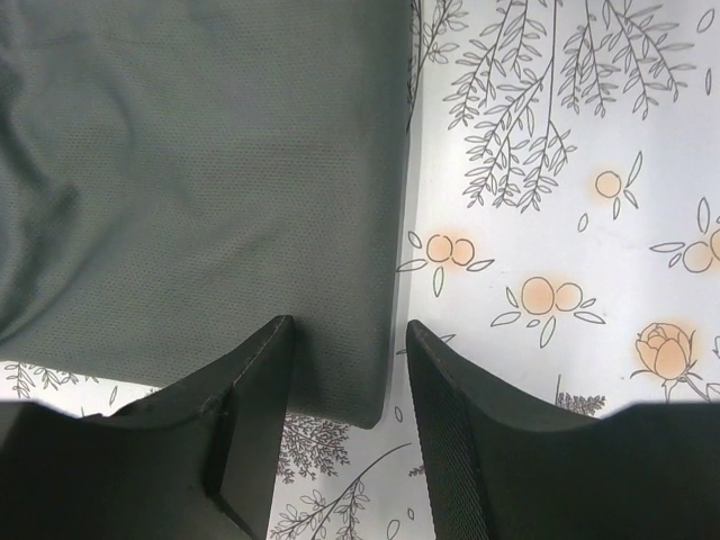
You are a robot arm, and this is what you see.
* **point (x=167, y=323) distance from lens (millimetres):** 165
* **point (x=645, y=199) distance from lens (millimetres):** 142
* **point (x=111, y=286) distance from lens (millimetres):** 168
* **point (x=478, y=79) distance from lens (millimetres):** 148
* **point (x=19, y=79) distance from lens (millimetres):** 168
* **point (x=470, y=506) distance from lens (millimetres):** 70
